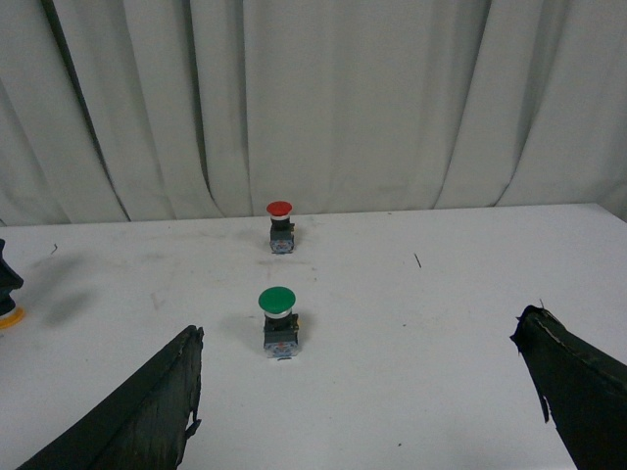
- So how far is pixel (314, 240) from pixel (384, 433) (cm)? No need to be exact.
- Approximately 35 centimeters
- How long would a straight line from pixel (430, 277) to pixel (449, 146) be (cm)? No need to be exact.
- Approximately 23 centimeters
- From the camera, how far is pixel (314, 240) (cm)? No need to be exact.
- Approximately 65 centimeters
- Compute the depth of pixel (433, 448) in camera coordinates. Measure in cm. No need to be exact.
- Approximately 34 centimeters
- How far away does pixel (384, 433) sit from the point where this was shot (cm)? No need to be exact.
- Approximately 36 centimeters
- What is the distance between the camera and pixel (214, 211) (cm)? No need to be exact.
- Approximately 71 centimeters
